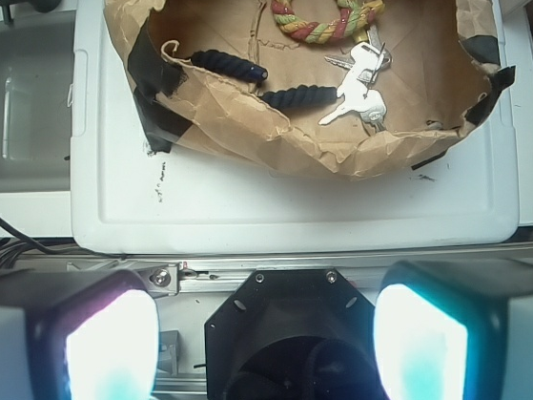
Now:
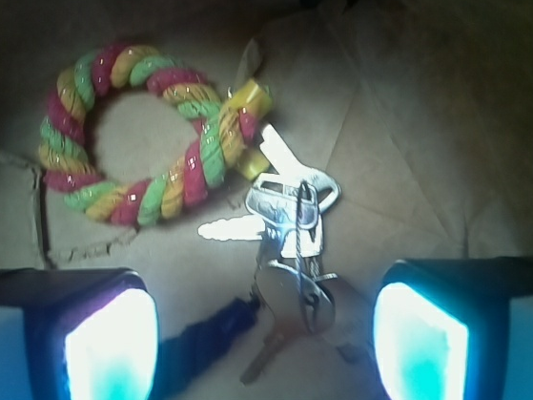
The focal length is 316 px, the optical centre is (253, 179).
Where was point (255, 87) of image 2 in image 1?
[380, 2]
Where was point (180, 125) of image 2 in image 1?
[334, 9]
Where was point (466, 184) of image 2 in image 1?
[443, 79]
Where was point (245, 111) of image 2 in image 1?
[373, 9]
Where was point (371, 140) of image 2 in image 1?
[412, 49]
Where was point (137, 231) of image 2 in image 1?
[299, 45]
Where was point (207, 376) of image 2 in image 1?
[306, 113]
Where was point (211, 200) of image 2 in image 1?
[335, 45]
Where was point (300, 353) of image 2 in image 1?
[347, 120]
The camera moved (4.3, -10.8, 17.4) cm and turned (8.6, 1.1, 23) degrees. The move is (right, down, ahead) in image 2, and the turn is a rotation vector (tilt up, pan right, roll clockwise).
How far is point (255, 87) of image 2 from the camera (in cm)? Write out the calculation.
Match in image 1: (380, 2)
Lens distortion: too large to triangulate
Depth ≈ 10.9 cm
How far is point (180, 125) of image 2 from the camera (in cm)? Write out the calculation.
Match in image 1: (334, 9)
Lens distortion: small
Without the rotation = (334, 9) rotated by (-8.6, -1.1, -23) degrees = (264, 50)
Parallax in x = 264 - 180 = 84 px
Pixels from centre = 264 - 253 = 11 px
Depth = (focal length * move right - pixels from centre * move ahead) / parallax = (316 * 4.3 - 11 * 17.4) / 84 = (1358.8 - 191.4) / 84 = 1167.4 / 84 = 13.9 cm
